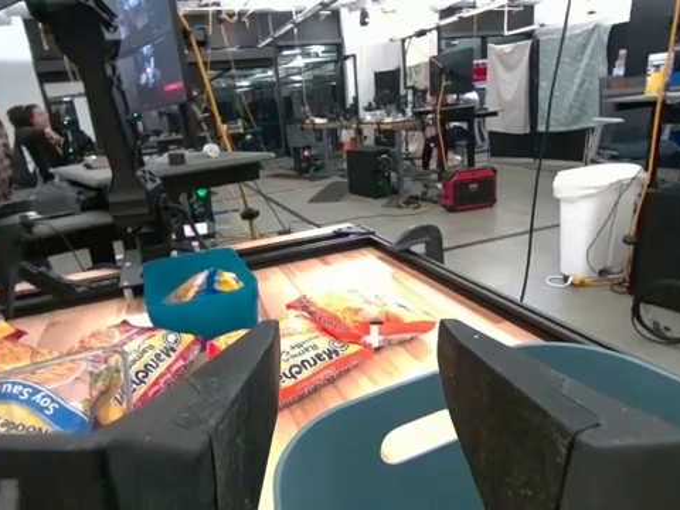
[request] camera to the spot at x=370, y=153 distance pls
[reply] 4.61 m
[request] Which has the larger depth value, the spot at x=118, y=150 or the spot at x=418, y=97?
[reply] the spot at x=418, y=97
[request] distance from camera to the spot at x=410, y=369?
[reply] 0.44 m
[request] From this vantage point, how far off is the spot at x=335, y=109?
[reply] 5.33 m
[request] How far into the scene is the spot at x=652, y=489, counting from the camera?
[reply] 0.05 m
